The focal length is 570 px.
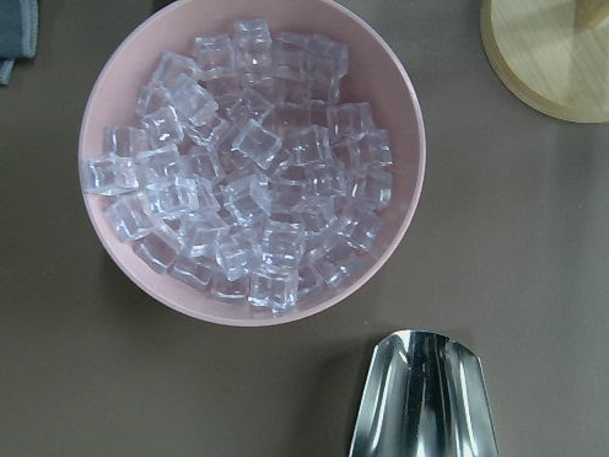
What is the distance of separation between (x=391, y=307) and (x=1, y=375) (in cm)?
28.9

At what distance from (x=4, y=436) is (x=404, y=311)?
0.30 m

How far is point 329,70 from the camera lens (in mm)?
365

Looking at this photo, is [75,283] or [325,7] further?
[75,283]

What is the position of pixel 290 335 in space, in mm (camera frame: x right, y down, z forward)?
(-10, 77, 405)

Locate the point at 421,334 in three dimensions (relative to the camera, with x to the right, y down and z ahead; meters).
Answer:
(0.081, 0.073, 0.392)

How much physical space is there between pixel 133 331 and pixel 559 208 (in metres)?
0.32

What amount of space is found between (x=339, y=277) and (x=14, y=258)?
0.837 ft

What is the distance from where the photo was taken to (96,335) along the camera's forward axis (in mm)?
412

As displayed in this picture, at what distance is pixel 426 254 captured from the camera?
0.41 metres

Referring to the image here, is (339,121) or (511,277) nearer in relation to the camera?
(339,121)

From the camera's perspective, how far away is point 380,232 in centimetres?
33.0

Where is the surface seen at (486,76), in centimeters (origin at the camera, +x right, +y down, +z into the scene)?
(13.4, -11.2, 42.2)

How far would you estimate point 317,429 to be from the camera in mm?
396

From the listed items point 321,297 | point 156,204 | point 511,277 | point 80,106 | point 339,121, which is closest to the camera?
point 321,297

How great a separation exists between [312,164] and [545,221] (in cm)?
17.3

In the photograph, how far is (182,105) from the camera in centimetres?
35.9

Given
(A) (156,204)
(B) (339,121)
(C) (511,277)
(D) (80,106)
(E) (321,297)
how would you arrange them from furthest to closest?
(D) (80,106) → (C) (511,277) → (B) (339,121) → (A) (156,204) → (E) (321,297)

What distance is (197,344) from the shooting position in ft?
1.34

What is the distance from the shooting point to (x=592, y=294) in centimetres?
39.9

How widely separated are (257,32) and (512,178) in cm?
20.6

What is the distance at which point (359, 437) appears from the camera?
363 mm

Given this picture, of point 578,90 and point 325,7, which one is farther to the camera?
point 578,90
